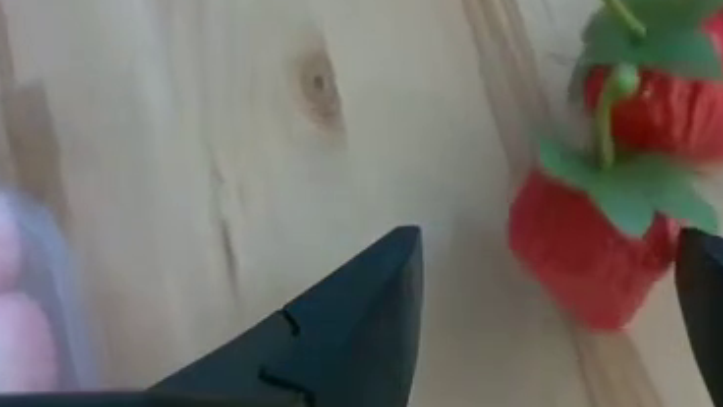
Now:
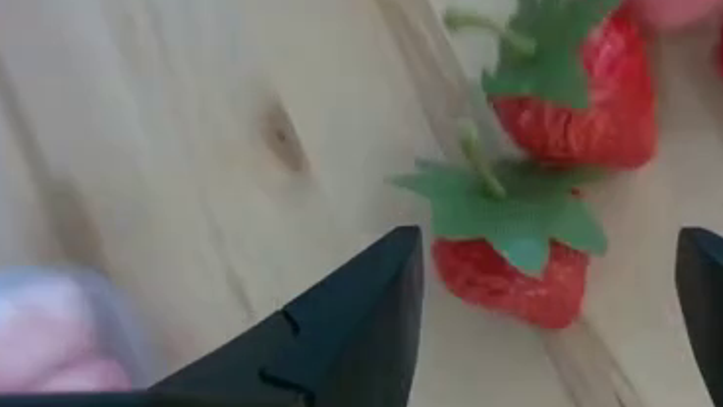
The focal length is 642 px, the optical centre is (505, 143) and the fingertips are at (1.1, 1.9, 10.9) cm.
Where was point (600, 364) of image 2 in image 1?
[631, 379]
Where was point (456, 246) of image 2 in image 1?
[545, 208]
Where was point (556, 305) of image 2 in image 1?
[607, 308]
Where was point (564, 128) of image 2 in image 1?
[690, 103]
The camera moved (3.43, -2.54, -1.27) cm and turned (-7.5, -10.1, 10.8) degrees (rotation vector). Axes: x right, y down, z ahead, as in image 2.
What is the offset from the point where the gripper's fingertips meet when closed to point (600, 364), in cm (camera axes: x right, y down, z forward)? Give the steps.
Match in image 1: (631, 379)
Lens distortion: small
Corrected for the turn = (631, 379) rotated by (7.5, 10.1, -10.8) degrees = (782, 260)
Shift in x = 782 - 600 = 182 px
Pixels from centre = 782 - 505 = 277 px
Depth = (focal length * move right - pixels from centre * move ahead) / shift = (642 * 3.43 - 277 * (-1.27)) / 182 = (2202.06 - (-351.79)) / 182 = 2553.85 / 182 = 14.0 cm
Right of the camera = (x - centre x) * depth / focal length = (600 - 505) * 14.0 / 642 = 2.1 cm
Down from the camera = (y - centre y) * depth / focal length = (364 - 143) * 14.0 / 642 = 4.8 cm
From the fingertips = (right, down, depth) - fingertips = (2.1, 4.8, 14.0) - (1.1, 1.9, 10.9) = (1.0, 2.9, 3.1) cm
Is that point where the fingertips would close? no
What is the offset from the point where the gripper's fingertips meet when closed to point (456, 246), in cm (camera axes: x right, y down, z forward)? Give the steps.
Match in image 1: (545, 208)
Lens distortion: small
Corrected for the turn = (545, 208) rotated by (7.5, 10.1, -10.8) degrees = (664, 105)
Shift in x = 664 - 456 = 208 px
Pixels from centre = 664 - 505 = 159 px
Depth = (focal length * move right - pixels from centre * move ahead) / shift = (642 * 3.43 - 159 * (-1.27)) / 208 = (2202.06 - (-201.93)) / 208 = 2403.99 / 208 = 11.6 cm
Right of the camera = (x - centre x) * depth / focal length = (456 - 505) * 11.6 / 642 = -0.9 cm
Down from the camera = (y - centre y) * depth / focal length = (246 - 143) * 11.6 / 642 = 1.9 cm
From the fingertips = (right, down, depth) - fingertips = (-0.9, 1.9, 11.6) - (1.1, 1.9, 10.9) = (-2.0, 0.0, 0.7) cm
Is that point where the fingertips would close? maybe
